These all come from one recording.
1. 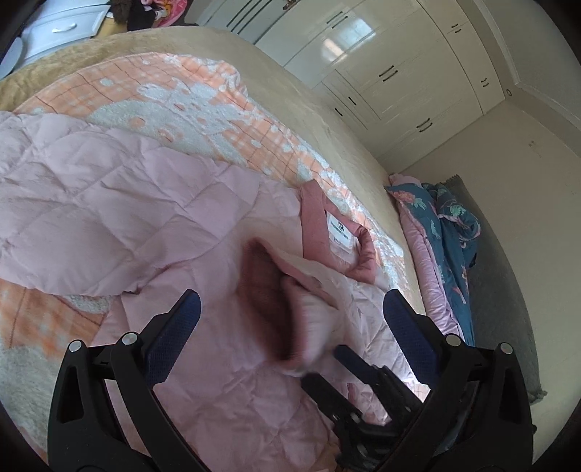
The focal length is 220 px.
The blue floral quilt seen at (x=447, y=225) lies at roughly 1.14 m from the camera.
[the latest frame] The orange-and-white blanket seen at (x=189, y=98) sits 0.32 m from the camera.
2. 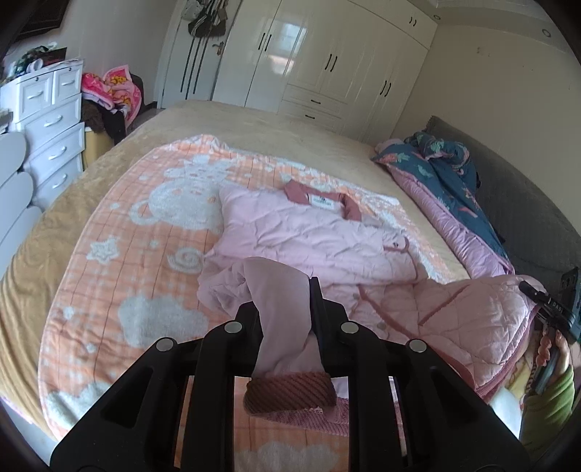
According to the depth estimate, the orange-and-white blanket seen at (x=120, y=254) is 0.31 m from the camera.
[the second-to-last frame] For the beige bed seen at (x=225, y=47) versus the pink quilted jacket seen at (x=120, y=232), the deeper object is the beige bed.
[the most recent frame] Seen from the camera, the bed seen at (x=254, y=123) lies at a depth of 1.17 m.
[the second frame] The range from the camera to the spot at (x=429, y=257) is 0.66 m.
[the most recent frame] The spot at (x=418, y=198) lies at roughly 1.04 m from the camera.
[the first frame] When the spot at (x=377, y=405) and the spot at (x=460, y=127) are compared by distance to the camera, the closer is the spot at (x=377, y=405).
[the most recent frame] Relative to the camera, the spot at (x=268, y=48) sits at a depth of 1.85 m.
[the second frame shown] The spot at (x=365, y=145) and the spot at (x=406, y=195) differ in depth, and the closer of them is the spot at (x=406, y=195).
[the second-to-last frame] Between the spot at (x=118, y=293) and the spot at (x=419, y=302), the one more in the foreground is the spot at (x=118, y=293).
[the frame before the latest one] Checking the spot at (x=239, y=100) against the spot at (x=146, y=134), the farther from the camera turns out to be the spot at (x=239, y=100).
